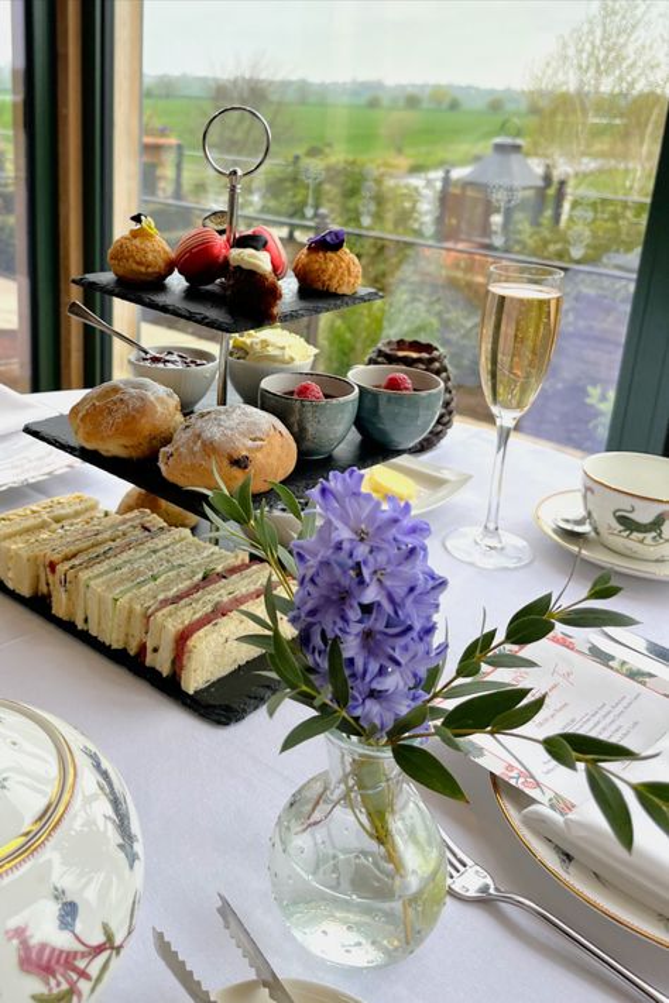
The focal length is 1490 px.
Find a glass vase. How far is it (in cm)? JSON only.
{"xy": [357, 859], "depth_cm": 68.8}
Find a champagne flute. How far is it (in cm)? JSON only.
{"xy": [510, 388], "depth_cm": 104.4}
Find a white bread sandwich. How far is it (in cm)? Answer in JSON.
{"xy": [165, 593], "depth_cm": 90.5}
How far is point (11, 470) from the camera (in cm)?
112.4
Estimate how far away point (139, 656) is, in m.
0.894
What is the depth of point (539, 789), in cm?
77.5
